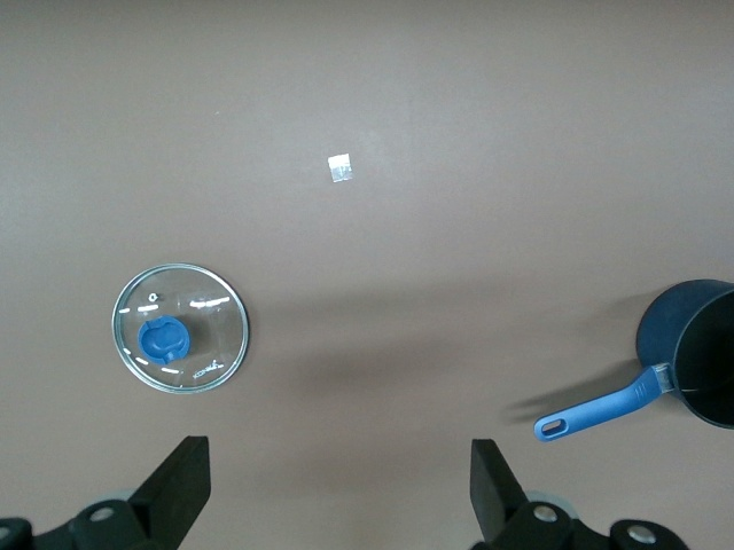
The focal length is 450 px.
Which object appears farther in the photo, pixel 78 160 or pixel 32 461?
pixel 32 461

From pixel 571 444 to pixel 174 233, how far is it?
0.59 metres

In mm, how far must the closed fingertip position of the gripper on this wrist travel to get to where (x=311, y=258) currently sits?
407

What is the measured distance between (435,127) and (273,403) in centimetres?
40.7

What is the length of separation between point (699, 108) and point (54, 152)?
781mm

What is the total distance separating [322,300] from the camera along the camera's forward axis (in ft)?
1.85

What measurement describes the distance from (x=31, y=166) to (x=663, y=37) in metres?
0.77

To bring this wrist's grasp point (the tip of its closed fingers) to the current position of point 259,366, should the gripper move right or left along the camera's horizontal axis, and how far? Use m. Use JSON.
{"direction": "left", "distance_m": 0.134}

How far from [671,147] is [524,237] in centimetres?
20.7

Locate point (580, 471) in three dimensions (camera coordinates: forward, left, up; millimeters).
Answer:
(604, -288, -263)

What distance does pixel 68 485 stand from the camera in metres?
0.60

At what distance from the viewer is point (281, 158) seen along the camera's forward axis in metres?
0.54

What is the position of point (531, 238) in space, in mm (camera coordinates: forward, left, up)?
(554, -201, 51)

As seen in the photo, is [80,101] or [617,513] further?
[617,513]

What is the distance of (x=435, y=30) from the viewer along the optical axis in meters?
0.52

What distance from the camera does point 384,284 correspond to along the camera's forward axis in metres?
0.56

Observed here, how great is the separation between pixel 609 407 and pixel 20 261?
0.73 meters

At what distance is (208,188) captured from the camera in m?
0.54

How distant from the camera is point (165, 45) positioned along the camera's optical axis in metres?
0.52

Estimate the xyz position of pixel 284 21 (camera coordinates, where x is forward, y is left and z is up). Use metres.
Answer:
(0.513, 0.100, 0.301)

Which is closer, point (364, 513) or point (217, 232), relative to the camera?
point (217, 232)

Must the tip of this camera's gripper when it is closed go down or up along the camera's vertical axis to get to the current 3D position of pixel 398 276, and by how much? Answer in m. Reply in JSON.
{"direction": "up", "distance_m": 0.066}

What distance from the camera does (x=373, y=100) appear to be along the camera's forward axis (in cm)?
52.7

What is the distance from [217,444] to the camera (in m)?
0.59

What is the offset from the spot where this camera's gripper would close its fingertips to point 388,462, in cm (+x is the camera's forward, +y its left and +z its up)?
(43.6, -3.4, -18.5)
